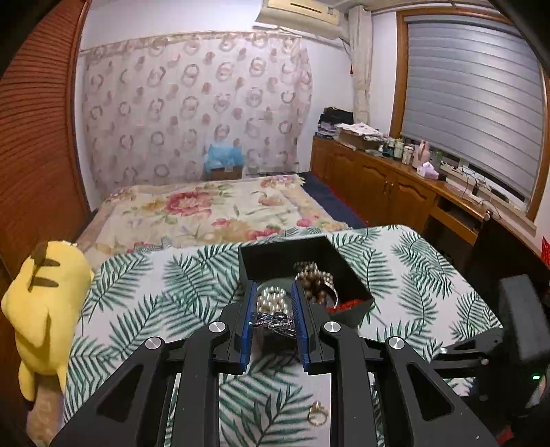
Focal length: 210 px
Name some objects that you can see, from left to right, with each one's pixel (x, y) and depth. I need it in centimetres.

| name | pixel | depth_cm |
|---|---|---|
| blue plastic bag | [217, 157] | 189.7 |
| cardboard box | [235, 172] | 186.7 |
| black box | [260, 263] | 28.8 |
| white pearl necklace | [271, 300] | 24.3 |
| wooden cabinet | [320, 157] | 213.5 |
| wooden cabinet | [340, 170] | 186.9 |
| cardboard box | [347, 138] | 172.3 |
| wooden cabinet | [373, 179] | 150.5 |
| wooden cabinet | [410, 203] | 122.0 |
| pink bottle | [421, 155] | 124.9 |

